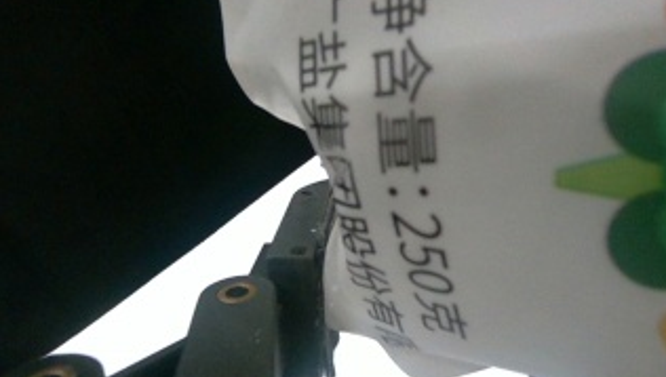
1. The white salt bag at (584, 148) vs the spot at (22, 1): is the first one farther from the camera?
No
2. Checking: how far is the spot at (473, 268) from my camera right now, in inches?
2.4 inches
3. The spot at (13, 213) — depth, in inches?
33.6 inches
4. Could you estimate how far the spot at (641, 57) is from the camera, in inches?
1.8 inches
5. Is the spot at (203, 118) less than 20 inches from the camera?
No
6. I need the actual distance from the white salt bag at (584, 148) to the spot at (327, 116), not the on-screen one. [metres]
0.034 metres
